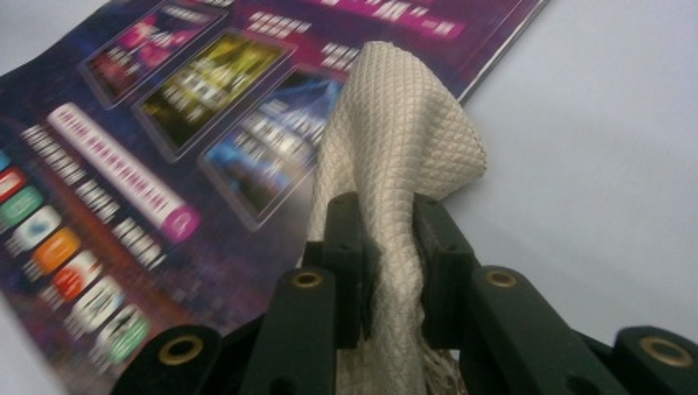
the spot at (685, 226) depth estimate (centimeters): 11.0
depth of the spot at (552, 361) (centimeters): 4.8
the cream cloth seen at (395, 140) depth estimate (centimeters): 8.8
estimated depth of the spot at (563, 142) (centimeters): 12.8
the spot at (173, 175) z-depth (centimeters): 13.4
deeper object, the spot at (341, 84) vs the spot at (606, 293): spot at (341, 84)
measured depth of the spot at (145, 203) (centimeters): 13.0
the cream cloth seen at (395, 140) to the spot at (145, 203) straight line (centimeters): 9.7
